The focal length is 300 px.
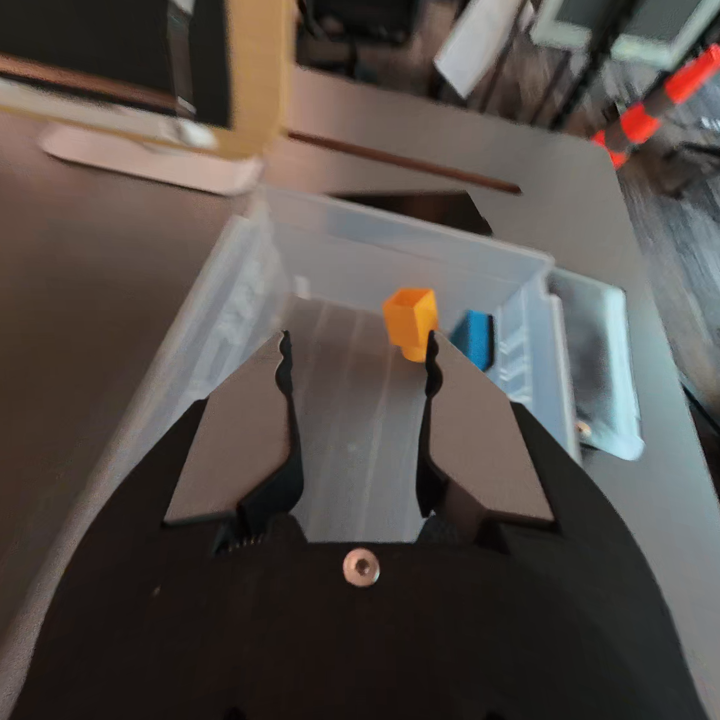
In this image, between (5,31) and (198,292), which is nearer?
(198,292)

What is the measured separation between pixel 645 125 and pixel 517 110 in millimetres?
1301

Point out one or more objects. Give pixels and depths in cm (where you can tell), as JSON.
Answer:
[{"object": "clear plastic bin", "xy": [241, 304]}, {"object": "blue block", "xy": [473, 338], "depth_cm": 23.7}, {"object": "orange block", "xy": [410, 320], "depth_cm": 17.6}]

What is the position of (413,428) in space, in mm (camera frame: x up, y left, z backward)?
(-58, -45, -254)

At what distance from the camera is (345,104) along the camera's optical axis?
17.26 inches

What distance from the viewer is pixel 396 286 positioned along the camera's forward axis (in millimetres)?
265

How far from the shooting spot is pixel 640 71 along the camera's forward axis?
2.47 meters

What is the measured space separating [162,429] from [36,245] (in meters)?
0.28

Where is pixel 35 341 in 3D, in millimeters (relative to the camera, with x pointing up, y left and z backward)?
(15, 266, -247)

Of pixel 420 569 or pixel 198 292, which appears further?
pixel 198 292

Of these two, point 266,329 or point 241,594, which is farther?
point 266,329

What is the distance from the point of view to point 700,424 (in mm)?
1162

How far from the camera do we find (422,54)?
7.029 feet

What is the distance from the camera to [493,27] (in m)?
1.59

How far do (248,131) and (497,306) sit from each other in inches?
9.95

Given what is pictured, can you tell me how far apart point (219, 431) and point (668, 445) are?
0.38 metres

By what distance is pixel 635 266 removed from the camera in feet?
1.22

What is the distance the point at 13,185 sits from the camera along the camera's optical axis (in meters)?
0.31
